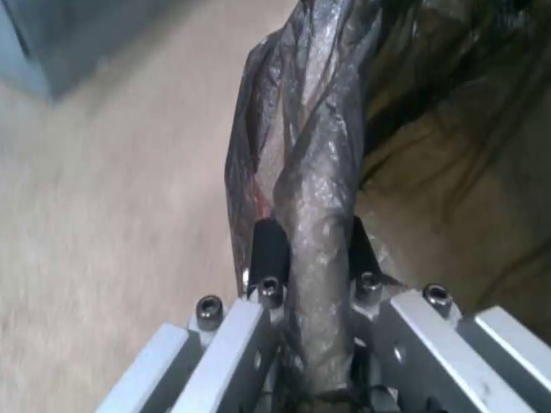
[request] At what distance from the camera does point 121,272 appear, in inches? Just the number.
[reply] 15.9
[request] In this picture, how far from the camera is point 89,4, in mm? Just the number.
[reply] 483
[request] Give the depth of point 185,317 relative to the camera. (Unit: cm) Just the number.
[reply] 38.8
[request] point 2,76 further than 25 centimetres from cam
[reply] yep
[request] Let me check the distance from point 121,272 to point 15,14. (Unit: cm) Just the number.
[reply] 27.4
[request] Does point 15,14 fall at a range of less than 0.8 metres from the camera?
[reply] yep
